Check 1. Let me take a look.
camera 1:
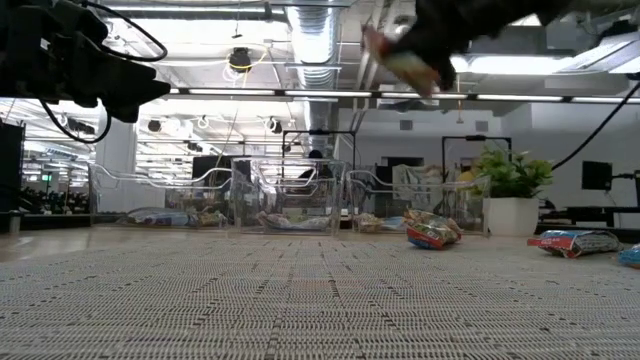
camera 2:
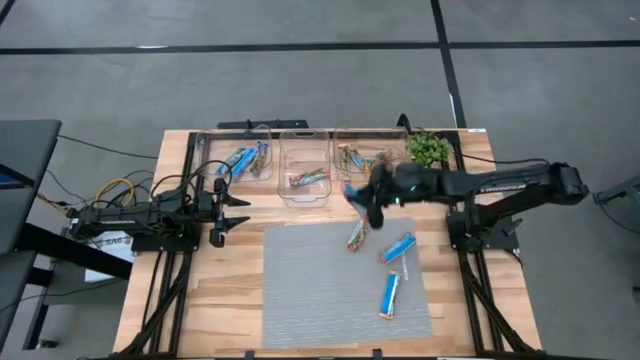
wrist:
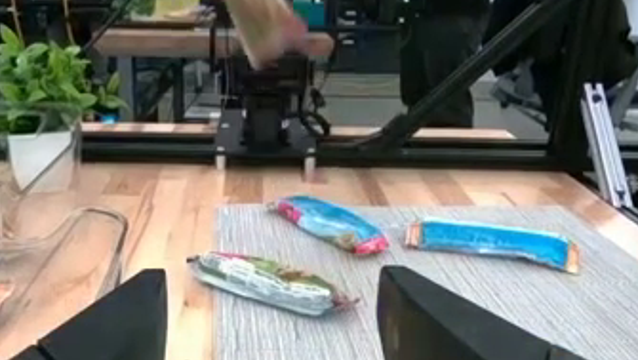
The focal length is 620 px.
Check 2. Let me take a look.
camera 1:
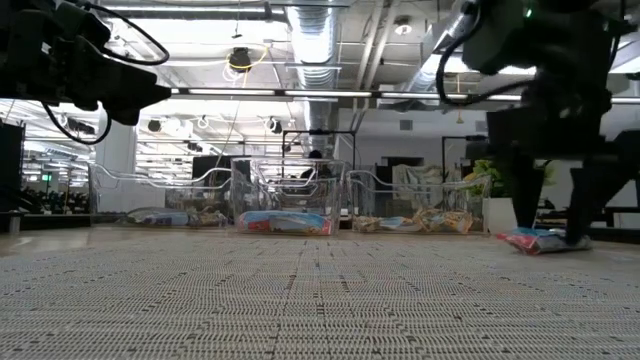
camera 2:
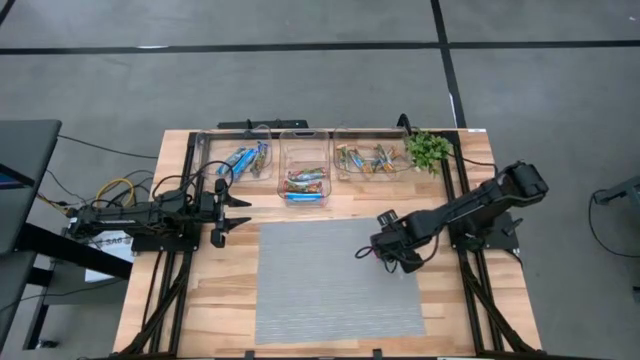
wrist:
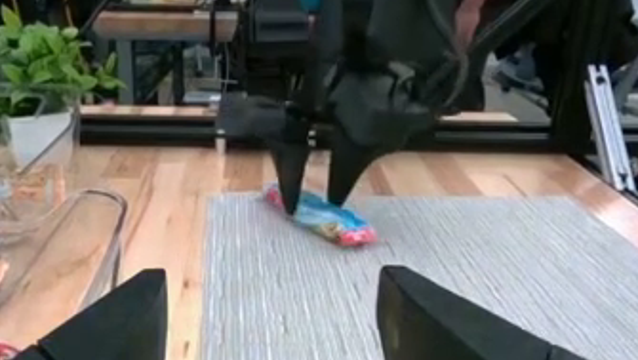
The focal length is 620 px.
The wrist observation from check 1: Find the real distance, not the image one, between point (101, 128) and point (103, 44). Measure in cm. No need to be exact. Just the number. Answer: 133
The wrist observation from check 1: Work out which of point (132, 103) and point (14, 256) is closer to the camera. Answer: point (14, 256)
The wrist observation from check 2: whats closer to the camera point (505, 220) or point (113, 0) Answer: point (505, 220)
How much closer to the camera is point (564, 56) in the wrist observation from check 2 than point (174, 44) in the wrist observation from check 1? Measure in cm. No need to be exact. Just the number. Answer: 127
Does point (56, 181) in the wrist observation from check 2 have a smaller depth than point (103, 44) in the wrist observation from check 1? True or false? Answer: true
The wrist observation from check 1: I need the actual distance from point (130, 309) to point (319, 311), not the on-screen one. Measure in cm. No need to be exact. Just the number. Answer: 36
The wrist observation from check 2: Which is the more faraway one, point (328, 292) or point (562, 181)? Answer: point (562, 181)
